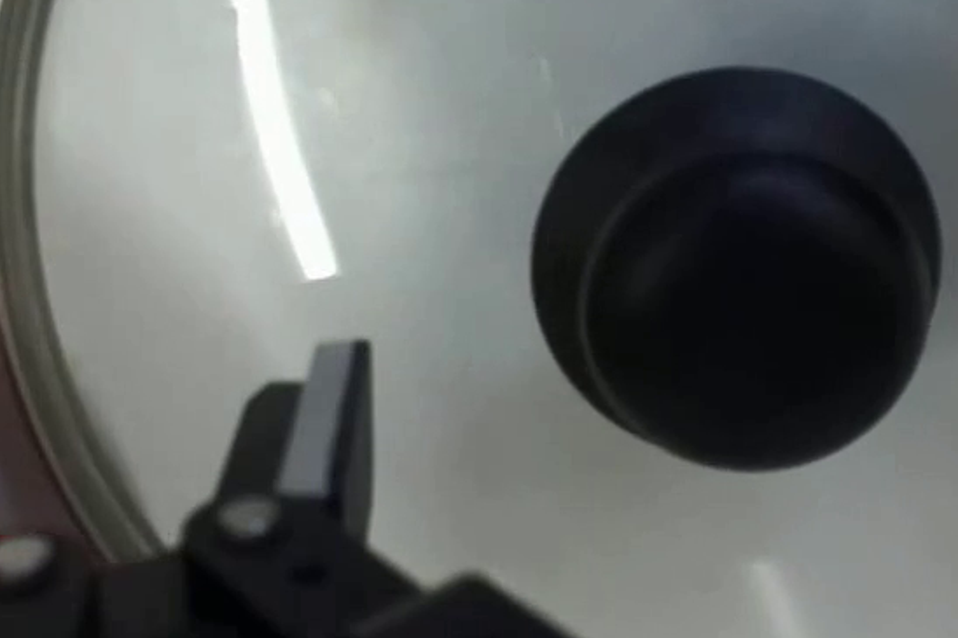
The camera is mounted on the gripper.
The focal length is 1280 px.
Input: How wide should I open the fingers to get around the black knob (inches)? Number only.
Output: 2.2
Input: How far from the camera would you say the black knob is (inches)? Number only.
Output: 6.7
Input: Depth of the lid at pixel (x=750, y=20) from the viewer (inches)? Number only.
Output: 8.5
